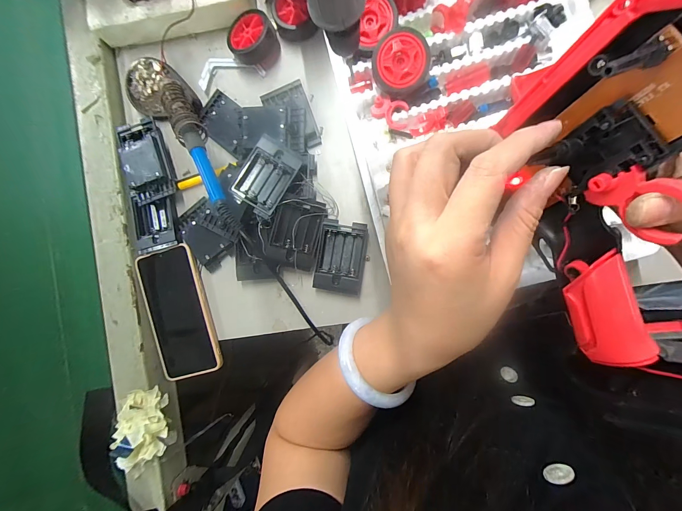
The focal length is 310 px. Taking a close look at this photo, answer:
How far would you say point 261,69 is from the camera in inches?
14.97

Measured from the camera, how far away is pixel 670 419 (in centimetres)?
15.3

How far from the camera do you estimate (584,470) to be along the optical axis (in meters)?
0.19

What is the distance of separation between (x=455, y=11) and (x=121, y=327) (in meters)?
0.53

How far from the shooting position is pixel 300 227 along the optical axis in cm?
36.2

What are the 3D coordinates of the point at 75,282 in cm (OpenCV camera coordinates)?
(-39.3, 4.0, 45.4)

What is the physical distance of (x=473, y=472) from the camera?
17.6cm

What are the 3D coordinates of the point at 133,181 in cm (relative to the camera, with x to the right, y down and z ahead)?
(-25.9, -9.3, 38.2)

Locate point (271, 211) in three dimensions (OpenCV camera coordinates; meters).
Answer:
(-0.080, -0.050, 0.349)

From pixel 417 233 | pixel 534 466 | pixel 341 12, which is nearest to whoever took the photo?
pixel 417 233

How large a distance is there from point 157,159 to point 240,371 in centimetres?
49.2

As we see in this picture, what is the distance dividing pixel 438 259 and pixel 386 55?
0.26 meters

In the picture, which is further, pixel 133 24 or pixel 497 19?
pixel 133 24

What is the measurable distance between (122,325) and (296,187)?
0.932 feet

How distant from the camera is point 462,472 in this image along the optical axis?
17.6cm

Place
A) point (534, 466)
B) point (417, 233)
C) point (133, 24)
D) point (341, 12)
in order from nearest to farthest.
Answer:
point (417, 233), point (341, 12), point (534, 466), point (133, 24)

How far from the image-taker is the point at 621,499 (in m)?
0.17

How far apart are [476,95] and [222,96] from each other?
30.0cm

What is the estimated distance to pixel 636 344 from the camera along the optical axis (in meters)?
0.17

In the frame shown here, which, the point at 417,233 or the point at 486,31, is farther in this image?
the point at 486,31

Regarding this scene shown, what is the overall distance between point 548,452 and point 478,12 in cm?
41.5

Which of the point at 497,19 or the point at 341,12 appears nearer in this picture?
the point at 341,12

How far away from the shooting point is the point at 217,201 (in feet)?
0.92
